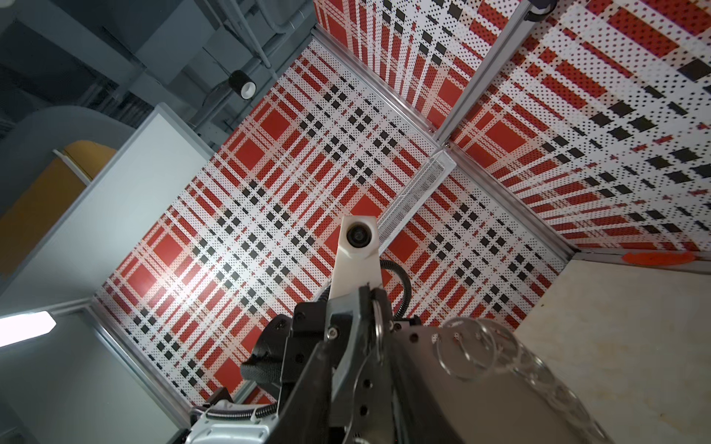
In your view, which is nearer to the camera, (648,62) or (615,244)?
(648,62)

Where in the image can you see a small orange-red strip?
[657,258]

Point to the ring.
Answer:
(466, 352)

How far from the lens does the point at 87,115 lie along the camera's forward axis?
148.1 centimetres

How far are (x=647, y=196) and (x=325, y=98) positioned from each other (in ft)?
2.50

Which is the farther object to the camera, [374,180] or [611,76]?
[374,180]

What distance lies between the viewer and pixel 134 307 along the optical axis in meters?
0.75

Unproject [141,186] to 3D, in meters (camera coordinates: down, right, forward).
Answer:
(-0.094, -0.718, 0.820)

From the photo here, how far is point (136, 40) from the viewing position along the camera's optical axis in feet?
5.67

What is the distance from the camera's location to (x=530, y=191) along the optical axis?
63.7 cm

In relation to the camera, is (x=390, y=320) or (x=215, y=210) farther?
(x=215, y=210)

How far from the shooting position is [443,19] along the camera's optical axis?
438mm

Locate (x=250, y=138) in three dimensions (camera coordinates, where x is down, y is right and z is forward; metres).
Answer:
(-0.231, -0.338, 0.776)

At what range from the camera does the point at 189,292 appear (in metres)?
0.75

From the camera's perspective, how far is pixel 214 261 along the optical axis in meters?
0.75

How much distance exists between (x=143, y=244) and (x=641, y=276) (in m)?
1.22

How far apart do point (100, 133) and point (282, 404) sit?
2.17 m

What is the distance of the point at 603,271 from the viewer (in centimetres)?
53.3

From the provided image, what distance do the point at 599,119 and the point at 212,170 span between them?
0.91 metres
